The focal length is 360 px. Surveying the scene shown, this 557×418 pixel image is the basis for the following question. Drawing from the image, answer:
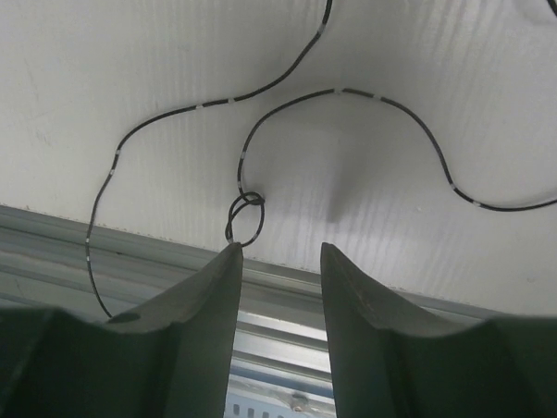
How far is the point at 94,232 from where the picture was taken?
0.672 feet

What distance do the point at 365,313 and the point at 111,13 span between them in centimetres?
14.2

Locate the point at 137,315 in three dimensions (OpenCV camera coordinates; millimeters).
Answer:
(-28, 21, 72)

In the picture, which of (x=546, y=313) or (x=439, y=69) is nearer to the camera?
(x=439, y=69)

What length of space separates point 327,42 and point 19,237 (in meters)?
0.209

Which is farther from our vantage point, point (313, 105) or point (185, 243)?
point (185, 243)

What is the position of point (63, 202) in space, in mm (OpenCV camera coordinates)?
(-116, -3, 196)

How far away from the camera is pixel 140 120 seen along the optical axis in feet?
0.529

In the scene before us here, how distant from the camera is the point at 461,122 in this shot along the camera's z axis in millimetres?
139

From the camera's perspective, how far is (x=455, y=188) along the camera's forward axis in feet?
0.496

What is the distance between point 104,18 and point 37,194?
107 millimetres

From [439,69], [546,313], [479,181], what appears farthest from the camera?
[546,313]

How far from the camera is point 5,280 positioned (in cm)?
24.2

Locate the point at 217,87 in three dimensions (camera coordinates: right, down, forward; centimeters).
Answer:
(-2.4, -5.0, 14.7)

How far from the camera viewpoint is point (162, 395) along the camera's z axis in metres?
0.059

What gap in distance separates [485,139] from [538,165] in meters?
0.025

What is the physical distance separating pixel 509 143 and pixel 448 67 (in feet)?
0.134

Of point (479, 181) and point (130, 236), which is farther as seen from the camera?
point (130, 236)

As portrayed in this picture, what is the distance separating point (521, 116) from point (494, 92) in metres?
0.015

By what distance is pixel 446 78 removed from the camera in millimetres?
131

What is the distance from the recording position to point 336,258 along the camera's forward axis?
0.391ft

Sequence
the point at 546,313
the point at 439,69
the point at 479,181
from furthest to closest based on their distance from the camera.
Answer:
the point at 546,313, the point at 479,181, the point at 439,69

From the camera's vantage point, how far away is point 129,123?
0.534 feet
